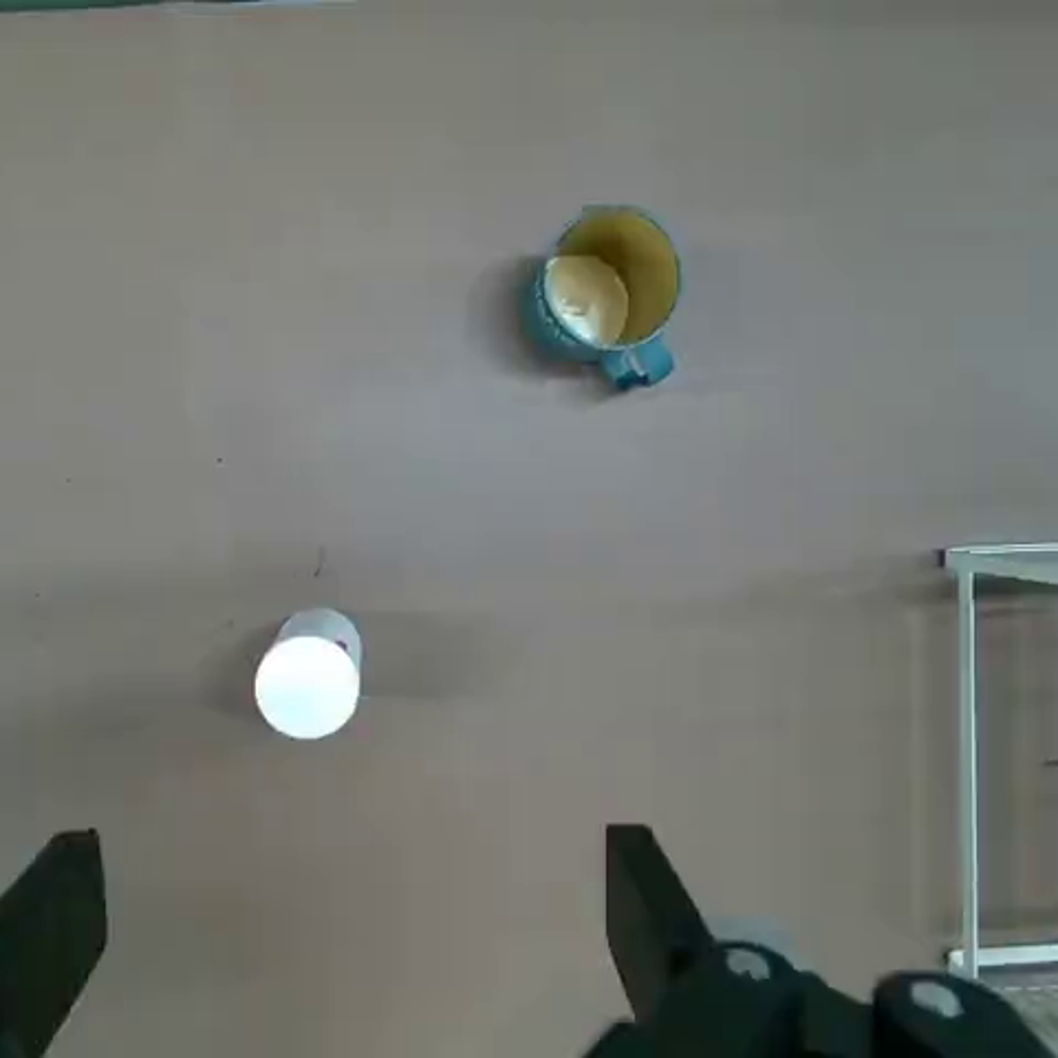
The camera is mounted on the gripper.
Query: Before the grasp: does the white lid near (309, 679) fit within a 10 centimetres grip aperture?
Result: yes
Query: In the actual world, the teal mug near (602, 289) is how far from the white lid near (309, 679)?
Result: Somewhere around 31.7 centimetres.
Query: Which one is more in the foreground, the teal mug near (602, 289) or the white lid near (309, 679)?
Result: The white lid is closer to the camera.
